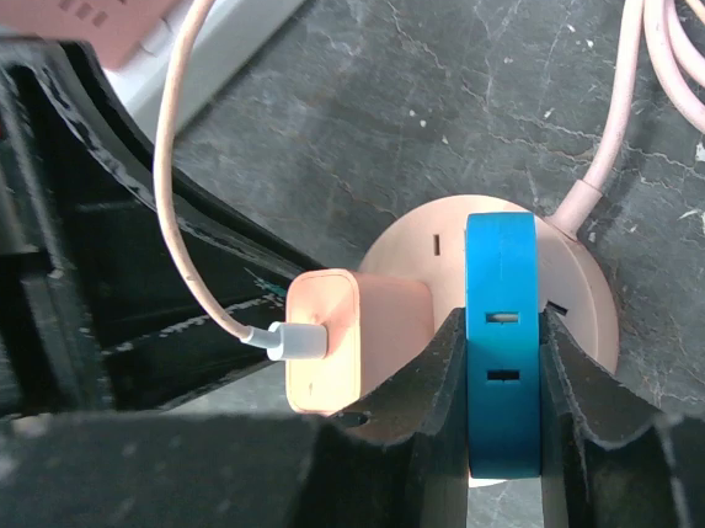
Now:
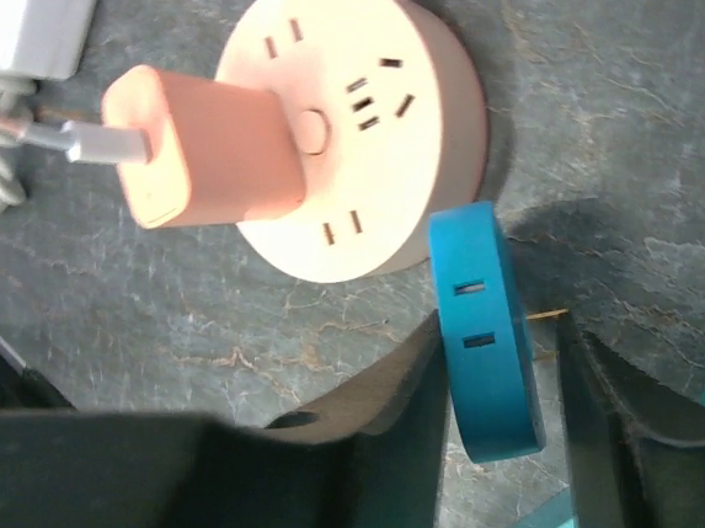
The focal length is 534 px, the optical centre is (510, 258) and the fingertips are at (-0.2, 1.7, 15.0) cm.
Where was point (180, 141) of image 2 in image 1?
[362, 348]
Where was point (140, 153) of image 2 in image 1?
[320, 348]
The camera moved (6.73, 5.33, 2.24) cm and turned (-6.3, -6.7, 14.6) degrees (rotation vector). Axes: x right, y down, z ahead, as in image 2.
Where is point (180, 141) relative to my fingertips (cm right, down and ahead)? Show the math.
Match in image 1: (362, 348)
Lens distortion: small
Without the rotation = (362, 348) rotated by (6.3, 6.7, -14.6) degrees = (447, 313)
Shift in x = 447 − 180 = 267 px
Pixels from centre = 447 − 510 = -63 px
Depth = (focal length × move right − pixels from centre × move ahead) ÷ shift = (534 × 6.73 − (-63) × 2.24) ÷ 267 = (3593.82 − (-141.12)) ÷ 267 = 3734.94 ÷ 267 = 14.0 cm
Right of the camera ≈ -8.8 cm
Down from the camera ≈ -3.1 cm
From the fingertips = (right, down, depth) − fingertips = (-8.8, -3.1, 14.0) − (-0.2, 1.7, 15.0) = (-8.6, -4.8, -1.0) cm
Between the fingers? no
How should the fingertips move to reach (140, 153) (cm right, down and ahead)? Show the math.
Match in image 1: (320, 348)
Lens distortion: small
Without the rotation = (320, 348) rotated by (6.3, 6.7, -14.6) degrees = (410, 322)
Shift in x = 410 − 140 = 270 px
Pixels from centre = 410 − 510 = -100 px
Depth = (focal length × move right − pixels from centre × move ahead) ÷ shift = (534 × 6.73 − (-100) × 2.24) ÷ 270 = (3593.82 − (-224)) ÷ 270 = 3817.82 ÷ 270 = 14.1 cm
Right of the camera = (x − centre x) × depth ÷ focal length = (140 − 510) × 14.1 ÷ 534 = -9.8 cm
Down from the camera = (y − centre y) × depth ÷ focal length = (153 − 258) × 14.1 ÷ 534 = -2.8 cm
From the fingertips = (right, down, depth) − fingertips = (-9.8, -2.8, 14.1) − (-0.2, 1.7, 15.0) = (-9.6, -4.5, -0.9) cm
Between the fingers? no
